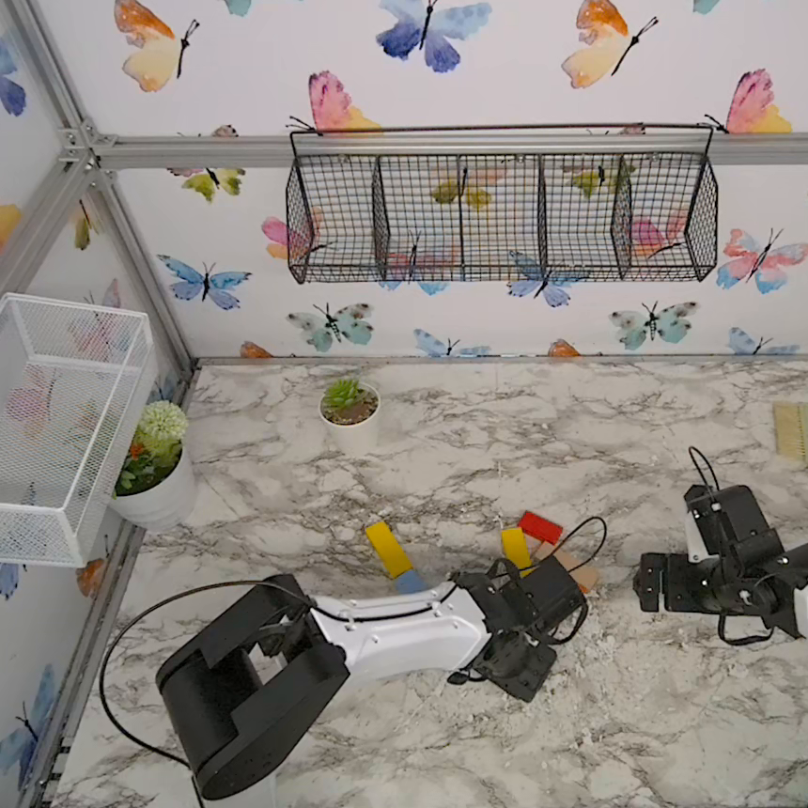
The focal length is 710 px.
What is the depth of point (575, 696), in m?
0.872
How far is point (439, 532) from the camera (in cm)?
102.0
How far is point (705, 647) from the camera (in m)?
0.911
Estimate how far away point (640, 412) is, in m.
1.165
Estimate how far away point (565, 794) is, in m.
0.804
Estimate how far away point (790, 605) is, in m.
0.620
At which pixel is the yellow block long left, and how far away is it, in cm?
(397, 564), 98.3 cm
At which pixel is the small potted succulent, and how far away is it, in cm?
(349, 407), 105.8 cm
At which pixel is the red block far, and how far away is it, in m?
(537, 526), 1.032 m
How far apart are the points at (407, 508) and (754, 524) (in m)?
0.516
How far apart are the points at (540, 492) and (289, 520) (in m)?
0.372
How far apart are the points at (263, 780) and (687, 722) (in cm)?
54.5
